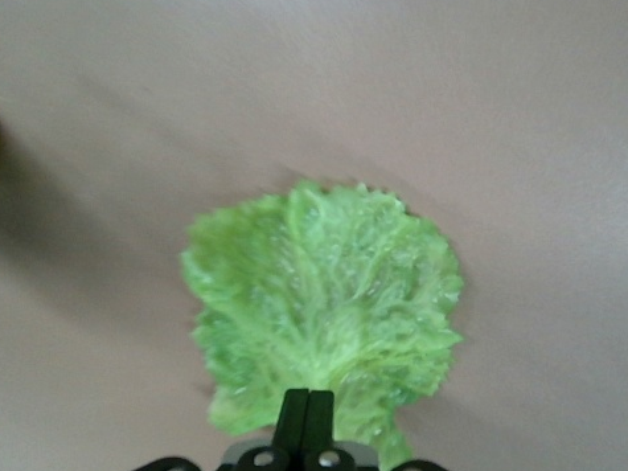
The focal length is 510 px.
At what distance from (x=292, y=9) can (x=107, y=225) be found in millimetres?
123

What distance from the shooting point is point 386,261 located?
20.5 centimetres

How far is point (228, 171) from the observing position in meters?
0.218

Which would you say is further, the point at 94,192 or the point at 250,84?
the point at 94,192

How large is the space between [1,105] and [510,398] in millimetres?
257

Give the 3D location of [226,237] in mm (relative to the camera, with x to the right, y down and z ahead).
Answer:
(-34, 1, 205)

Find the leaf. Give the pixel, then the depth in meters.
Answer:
(323, 307), 0.206 meters

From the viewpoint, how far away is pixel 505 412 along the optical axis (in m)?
0.221

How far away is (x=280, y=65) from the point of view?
0.672ft

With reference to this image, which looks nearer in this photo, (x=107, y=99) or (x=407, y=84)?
(x=407, y=84)

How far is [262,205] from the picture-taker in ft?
0.687

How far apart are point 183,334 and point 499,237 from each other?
0.147 m

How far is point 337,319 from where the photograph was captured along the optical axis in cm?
20.5

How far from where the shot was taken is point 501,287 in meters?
0.209

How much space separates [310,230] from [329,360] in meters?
0.052

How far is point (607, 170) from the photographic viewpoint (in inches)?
7.54

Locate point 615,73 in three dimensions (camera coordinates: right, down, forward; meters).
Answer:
(0.113, -0.061, 0.184)

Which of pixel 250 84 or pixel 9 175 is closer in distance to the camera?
pixel 250 84
